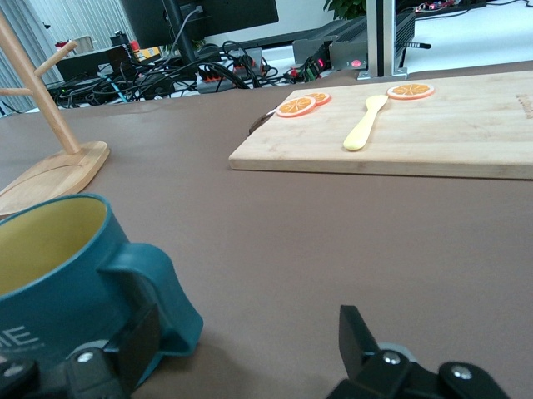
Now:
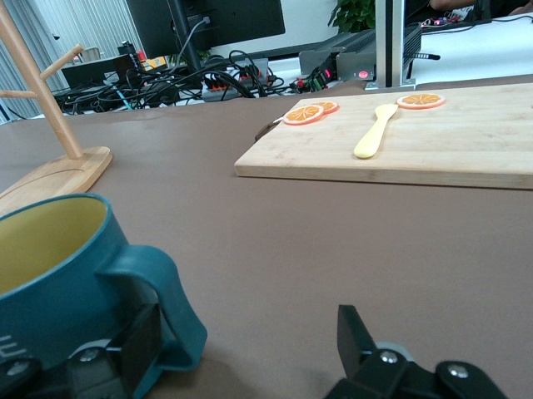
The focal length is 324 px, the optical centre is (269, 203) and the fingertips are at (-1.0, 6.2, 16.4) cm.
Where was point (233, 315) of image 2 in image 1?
[228, 303]
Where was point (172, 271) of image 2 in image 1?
[169, 266]
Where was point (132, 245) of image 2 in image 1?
[131, 243]
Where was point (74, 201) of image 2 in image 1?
[75, 202]
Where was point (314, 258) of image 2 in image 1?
[306, 248]
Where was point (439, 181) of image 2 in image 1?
[425, 172]
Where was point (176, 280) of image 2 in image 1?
[173, 275]
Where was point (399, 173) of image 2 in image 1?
[386, 164]
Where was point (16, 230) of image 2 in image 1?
[23, 229]
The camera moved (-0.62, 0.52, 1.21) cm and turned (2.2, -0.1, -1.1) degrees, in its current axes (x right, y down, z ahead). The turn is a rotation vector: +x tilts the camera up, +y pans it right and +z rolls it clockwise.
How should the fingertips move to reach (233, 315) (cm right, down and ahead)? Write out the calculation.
In image 1: (228, 303)
Lens distortion: small
Without the rotation = (228, 303) rotated by (-2.2, 0.1, 1.1) degrees = (226, 316)
Disparity in x = 226 - 233 = -7 px, too small to triangulate
Estimated depth ≈ 20.9 cm
Right of the camera = (x - centre x) × depth / focal length = (233 - 269) × 20.9 / 324 = -2.3 cm
Down from the camera = (y - centre y) × depth / focal length = (315 - 203) × 20.9 / 324 = 7.2 cm
Offset = (right, down, depth) - fingertips = (-2.3, 7.2, 20.9) - (-1.0, 6.2, 16.4) = (-1.3, 1.0, 4.5) cm
Between the fingers? no
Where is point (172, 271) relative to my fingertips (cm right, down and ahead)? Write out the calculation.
In image 1: (169, 266)
Lens distortion: small
Without the rotation = (169, 266) rotated by (-2.2, 0.1, 1.1) degrees = (167, 277)
Disparity in y = 277 - 271 = 6 px, too small to triangulate
Estimated depth ≈ 14.7 cm
Right of the camera = (x - centre x) × depth / focal length = (172 - 269) × 14.7 / 324 = -4.4 cm
Down from the camera = (y - centre y) × depth / focal length = (271 - 203) × 14.7 / 324 = 3.1 cm
Offset = (right, down, depth) - fingertips = (-4.4, 3.1, 14.7) - (-1.0, 6.2, 16.4) = (-3.4, -3.1, -1.7) cm
Between the fingers? no
